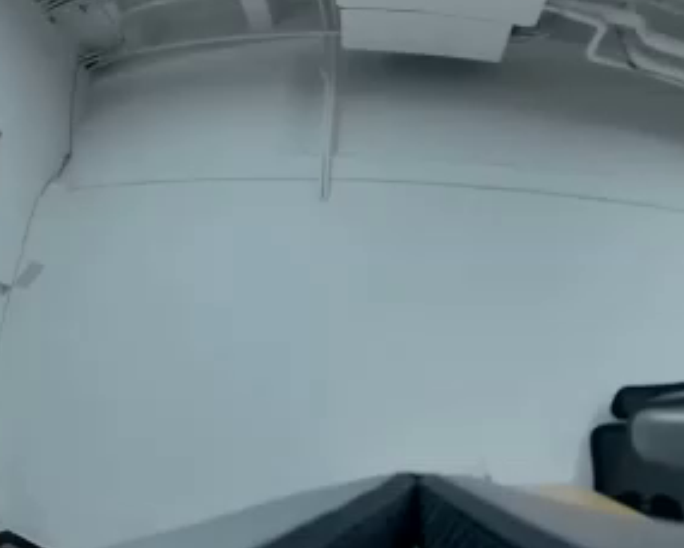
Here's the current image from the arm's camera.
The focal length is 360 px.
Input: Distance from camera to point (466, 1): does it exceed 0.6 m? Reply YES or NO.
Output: YES
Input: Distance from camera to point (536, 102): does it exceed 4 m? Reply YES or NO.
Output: NO
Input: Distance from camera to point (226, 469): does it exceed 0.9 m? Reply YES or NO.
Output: YES
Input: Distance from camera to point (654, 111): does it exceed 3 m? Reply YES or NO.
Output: NO
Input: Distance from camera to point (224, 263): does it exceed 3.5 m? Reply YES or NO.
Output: NO
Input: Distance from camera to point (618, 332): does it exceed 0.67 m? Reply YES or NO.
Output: YES
